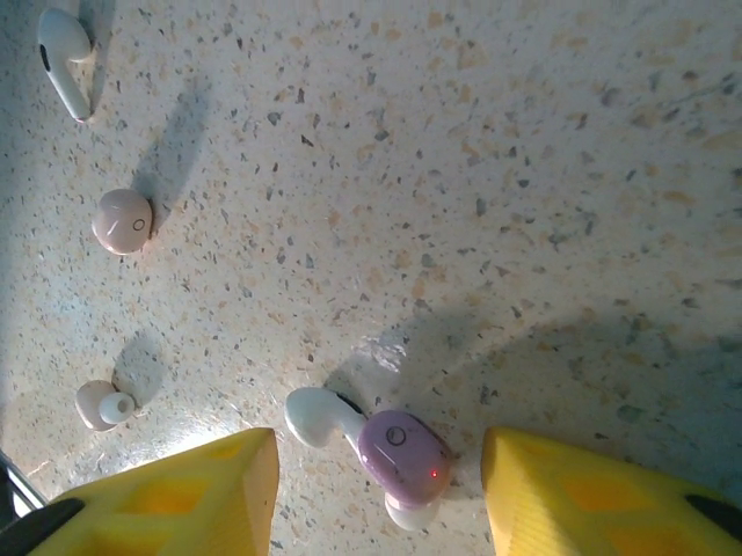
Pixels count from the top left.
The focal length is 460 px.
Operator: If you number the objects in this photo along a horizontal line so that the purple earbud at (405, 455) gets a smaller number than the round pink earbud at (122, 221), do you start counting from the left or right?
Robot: right
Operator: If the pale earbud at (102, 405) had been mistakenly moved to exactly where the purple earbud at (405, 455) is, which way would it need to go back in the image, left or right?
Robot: left
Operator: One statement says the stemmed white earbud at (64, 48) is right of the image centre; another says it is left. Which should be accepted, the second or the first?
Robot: the second
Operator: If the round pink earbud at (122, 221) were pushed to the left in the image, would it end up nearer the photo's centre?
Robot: no
